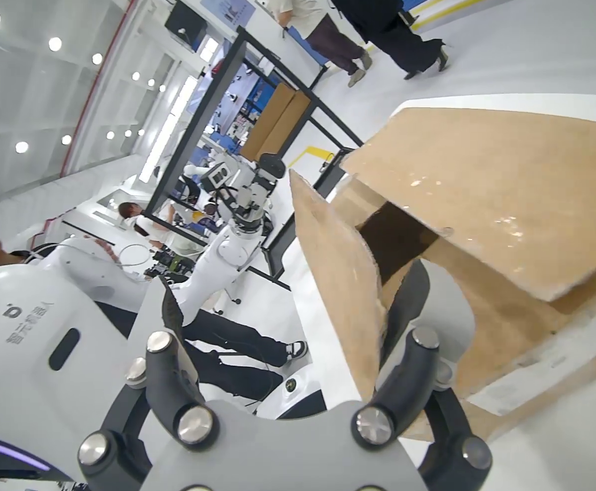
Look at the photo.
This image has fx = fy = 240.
[request] whether the spot at pixel (409, 122) is farther from the viewer than the spot at pixel (456, 126)
[reply] yep
[request] Work out how far the spot at pixel (554, 101) is from the camera's viewpoint.
[reply] 31.7 cm
[request] How far would I have to move to get from the spot at pixel (502, 121) to the spot at pixel (554, 101) in a straight line?
[reply] 25.4 cm
[request] So how much further back is the spot at pixel (560, 111) than the spot at pixel (380, 456), then?
[reply] 25.6 cm
